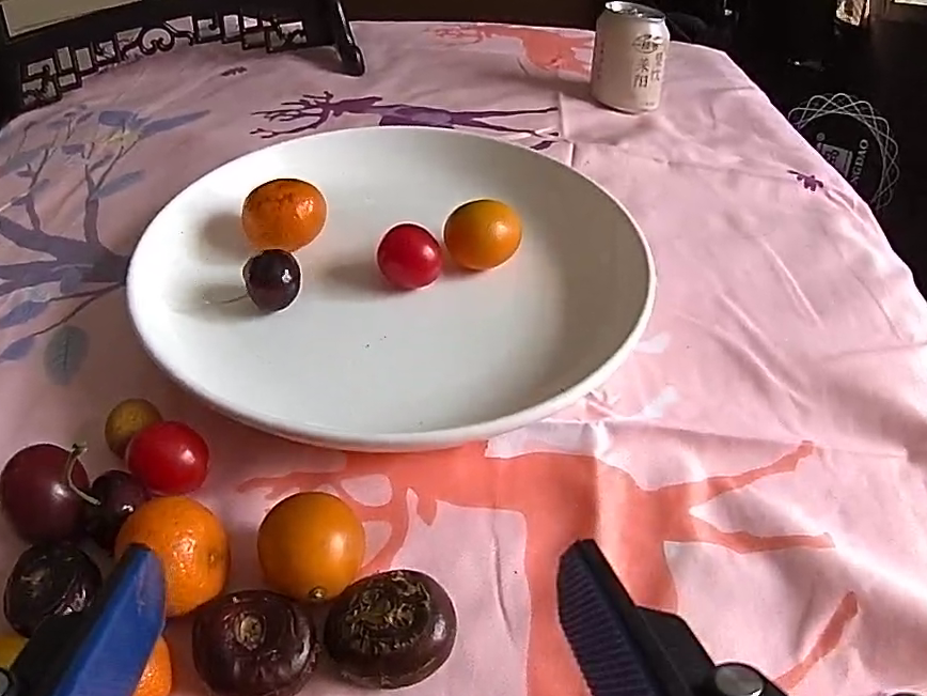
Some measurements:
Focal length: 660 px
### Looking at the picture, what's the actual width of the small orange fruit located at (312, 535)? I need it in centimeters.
3.5 centimeters

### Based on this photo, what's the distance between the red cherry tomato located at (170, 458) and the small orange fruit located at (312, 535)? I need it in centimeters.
7.0 centimeters

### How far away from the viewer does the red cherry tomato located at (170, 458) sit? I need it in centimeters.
24.0 centimeters

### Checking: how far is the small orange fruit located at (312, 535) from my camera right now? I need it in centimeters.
20.5 centimeters

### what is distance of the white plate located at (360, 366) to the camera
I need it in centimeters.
29.0 centimeters

